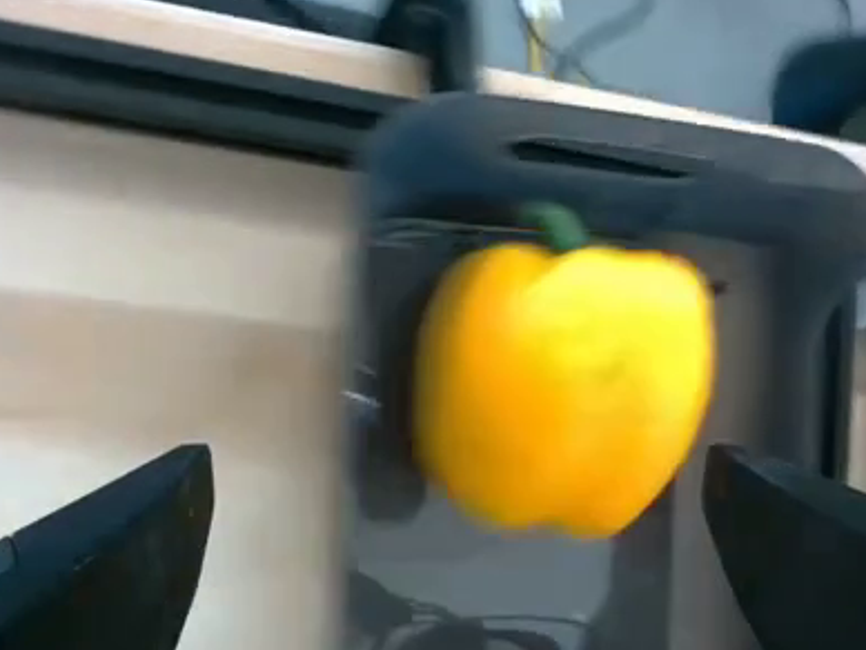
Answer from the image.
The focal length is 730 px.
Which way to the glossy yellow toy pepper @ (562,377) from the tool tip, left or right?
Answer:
Aligning the TCP with the glossy yellow toy pepper @ (562,377) requires a shift to the right.
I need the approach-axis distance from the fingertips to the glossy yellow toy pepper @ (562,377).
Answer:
Depth-wise, along the approach, the glossy yellow toy pepper @ (562,377) lies in front of the fingers by 6.2 cm.
